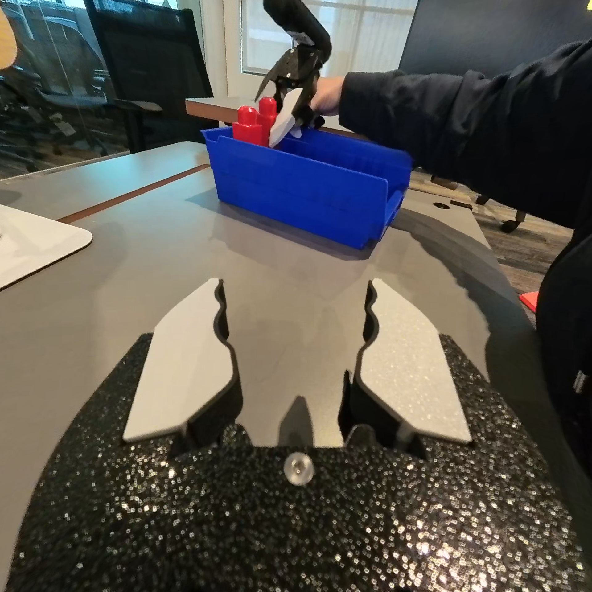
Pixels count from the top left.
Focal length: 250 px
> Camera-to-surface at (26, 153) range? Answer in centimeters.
The camera is 221.3 cm from the surface at (26, 153).
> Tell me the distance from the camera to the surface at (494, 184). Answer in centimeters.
I'd estimate 34.1 cm.
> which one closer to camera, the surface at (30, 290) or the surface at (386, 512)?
The surface at (386, 512) is closer to the camera.
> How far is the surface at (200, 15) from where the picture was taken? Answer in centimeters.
Estimated at 301.5 cm.
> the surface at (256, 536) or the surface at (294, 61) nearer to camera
The surface at (256, 536) is closer to the camera.
